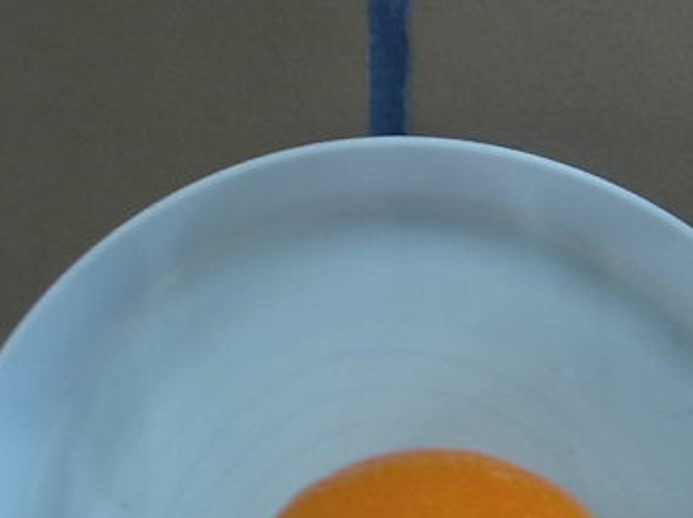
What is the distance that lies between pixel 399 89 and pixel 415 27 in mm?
15

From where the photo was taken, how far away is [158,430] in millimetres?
188

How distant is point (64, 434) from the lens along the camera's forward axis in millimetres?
186

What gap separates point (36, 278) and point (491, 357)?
103 millimetres

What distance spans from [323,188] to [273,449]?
5.6 centimetres

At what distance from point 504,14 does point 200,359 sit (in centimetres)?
10.0

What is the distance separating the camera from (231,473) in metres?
0.186

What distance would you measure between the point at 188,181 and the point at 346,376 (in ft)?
0.185

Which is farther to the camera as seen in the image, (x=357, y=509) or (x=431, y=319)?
(x=431, y=319)

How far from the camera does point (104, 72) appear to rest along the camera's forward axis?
0.658ft

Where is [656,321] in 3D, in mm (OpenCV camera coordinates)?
(61, 12, 173)

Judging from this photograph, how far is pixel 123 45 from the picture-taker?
7.88 inches

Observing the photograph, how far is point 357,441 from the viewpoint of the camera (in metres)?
0.183

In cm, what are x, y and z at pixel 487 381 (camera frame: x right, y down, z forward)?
(2.9, 2.5, 18.0)

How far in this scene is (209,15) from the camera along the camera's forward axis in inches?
7.79

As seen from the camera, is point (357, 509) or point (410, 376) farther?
point (410, 376)

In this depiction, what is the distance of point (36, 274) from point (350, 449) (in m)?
0.082

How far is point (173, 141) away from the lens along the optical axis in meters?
0.197

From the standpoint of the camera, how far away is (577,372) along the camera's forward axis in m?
0.177

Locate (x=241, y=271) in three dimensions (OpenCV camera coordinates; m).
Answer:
(-0.022, 0.003, 0.184)

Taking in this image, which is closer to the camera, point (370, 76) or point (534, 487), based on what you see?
point (534, 487)
